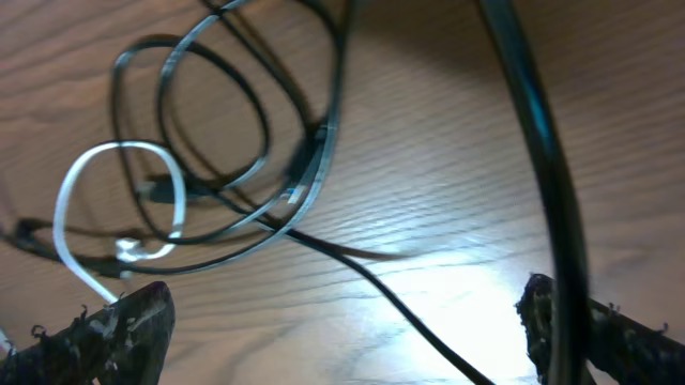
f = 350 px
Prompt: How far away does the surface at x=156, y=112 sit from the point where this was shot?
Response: about 20.9cm

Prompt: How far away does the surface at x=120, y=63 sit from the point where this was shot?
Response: about 20.5cm

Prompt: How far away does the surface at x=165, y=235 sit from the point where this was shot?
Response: about 23.3cm

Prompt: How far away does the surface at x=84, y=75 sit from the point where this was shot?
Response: about 21.3cm

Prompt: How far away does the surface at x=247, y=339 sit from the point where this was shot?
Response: about 24.1cm

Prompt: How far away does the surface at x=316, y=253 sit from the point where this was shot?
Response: about 21.0cm

